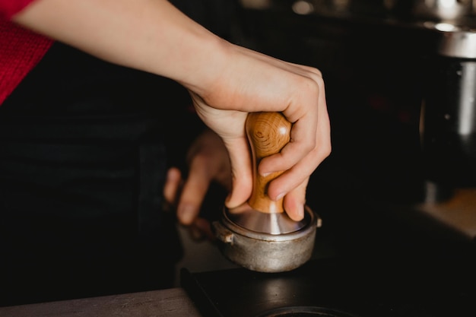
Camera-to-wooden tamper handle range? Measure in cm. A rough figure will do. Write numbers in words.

sixty centimetres

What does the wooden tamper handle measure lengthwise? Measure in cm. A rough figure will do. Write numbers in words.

seven centimetres

